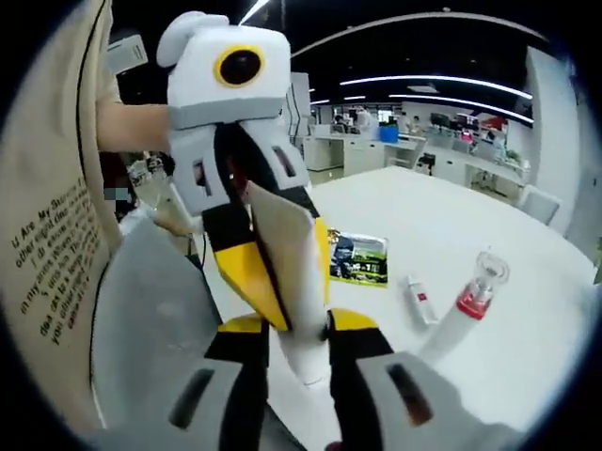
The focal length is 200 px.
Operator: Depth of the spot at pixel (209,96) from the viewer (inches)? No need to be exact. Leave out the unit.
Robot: 3
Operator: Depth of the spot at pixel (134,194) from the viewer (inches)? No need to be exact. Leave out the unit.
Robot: 26
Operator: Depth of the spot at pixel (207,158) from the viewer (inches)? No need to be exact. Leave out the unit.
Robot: 4
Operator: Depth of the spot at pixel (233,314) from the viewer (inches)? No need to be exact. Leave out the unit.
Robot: 11
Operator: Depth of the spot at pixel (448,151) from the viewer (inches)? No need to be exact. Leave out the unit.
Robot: 86
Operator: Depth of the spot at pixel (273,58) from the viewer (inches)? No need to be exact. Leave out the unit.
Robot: 3
